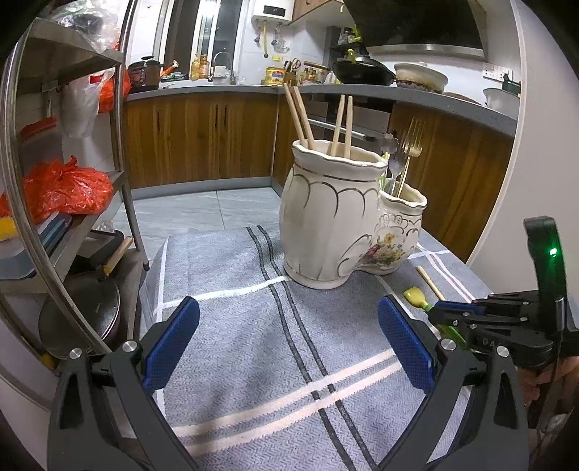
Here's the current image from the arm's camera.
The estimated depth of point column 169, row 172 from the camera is 137.6 centimetres.
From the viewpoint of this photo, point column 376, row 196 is 17.4 centimetres away.
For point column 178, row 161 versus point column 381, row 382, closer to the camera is point column 381, row 382.
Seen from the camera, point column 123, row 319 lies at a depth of 52.6 centimetres.
